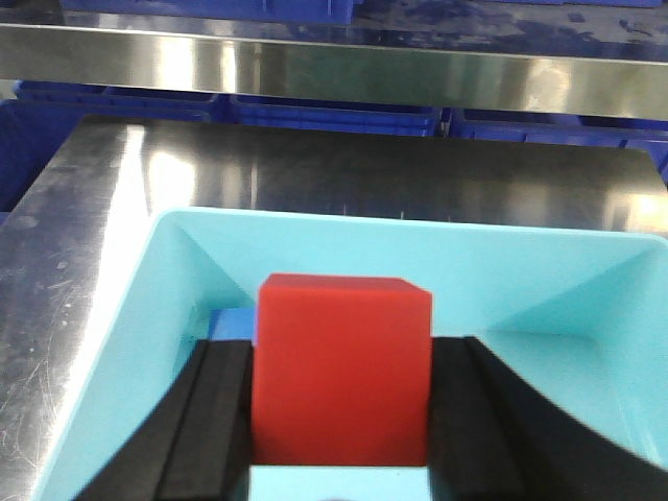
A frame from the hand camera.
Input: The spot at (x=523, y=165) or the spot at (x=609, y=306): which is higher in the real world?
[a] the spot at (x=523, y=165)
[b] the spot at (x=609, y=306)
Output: b
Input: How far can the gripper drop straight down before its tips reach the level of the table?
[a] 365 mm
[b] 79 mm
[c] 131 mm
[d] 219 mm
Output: d
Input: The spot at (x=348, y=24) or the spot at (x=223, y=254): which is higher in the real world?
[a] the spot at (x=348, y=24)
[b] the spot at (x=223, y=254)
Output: a
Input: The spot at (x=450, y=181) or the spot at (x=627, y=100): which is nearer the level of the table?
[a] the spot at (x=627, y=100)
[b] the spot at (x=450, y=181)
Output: b
